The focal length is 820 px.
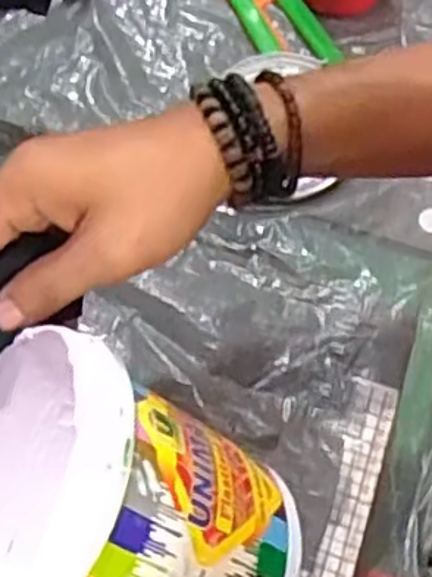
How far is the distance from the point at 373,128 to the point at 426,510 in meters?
0.356

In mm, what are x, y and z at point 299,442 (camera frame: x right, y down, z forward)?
(58, 107, 592)

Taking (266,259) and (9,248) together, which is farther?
(266,259)

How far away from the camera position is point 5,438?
383 mm

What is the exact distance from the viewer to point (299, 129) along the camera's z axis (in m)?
0.343

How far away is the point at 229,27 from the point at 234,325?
11.59 inches

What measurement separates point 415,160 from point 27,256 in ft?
0.591

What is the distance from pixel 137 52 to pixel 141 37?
18 mm

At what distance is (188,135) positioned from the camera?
1.130 ft

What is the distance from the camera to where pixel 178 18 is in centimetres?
75.2

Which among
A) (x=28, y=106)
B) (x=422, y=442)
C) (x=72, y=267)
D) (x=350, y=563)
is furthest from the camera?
(x=28, y=106)

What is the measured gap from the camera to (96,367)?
1.014 ft

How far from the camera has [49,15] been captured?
0.752 meters

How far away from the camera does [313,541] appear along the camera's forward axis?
0.566 metres

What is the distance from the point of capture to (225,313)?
0.632 metres

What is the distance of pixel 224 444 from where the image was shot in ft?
1.181

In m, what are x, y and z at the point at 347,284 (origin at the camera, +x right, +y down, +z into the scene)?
(0.101, -0.004, 0.640)

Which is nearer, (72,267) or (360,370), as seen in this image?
(72,267)

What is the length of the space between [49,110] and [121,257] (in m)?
0.404

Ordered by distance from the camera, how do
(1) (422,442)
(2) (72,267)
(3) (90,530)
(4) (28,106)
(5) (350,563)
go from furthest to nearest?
(4) (28,106), (1) (422,442), (5) (350,563), (2) (72,267), (3) (90,530)

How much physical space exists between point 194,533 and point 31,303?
11.6cm

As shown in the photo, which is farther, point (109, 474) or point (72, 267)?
point (72, 267)

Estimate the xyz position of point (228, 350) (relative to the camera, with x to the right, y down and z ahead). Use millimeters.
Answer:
(9, 45, 621)
